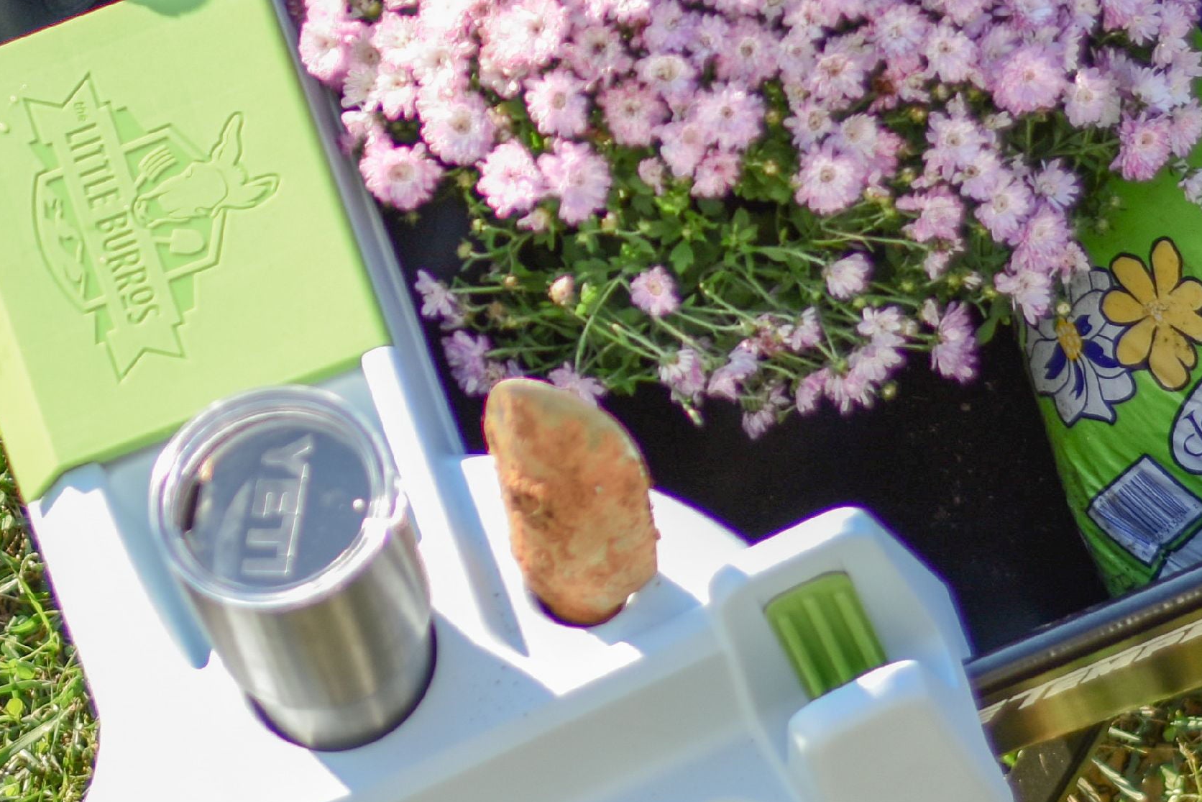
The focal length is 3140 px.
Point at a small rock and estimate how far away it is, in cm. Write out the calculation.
Position in the image: (573, 498)
Edge pixels: (528, 378), (612, 618)
Span in the image = sqrt((612 - 528)**2 + (618 - 378)**2) = 254 px
Physical span ~ 8.7 cm
Depth = focal length * physical span / span in the image = 3140 * 8.7 / 254 = 107.6 cm
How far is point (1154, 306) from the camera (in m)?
1.32
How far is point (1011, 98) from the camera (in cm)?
120.4
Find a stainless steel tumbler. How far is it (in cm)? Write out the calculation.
Position in the image: (301, 562)
Edge pixels: (230, 398), (372, 741)
Span in the image = sqrt((372 - 230)**2 + (741 - 398)**2) = 371 px
Physical span ~ 12.7 cm
Depth = focal length * physical span / span in the image = 3140 * 12.7 / 371 = 107.5 cm
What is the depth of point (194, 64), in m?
1.22
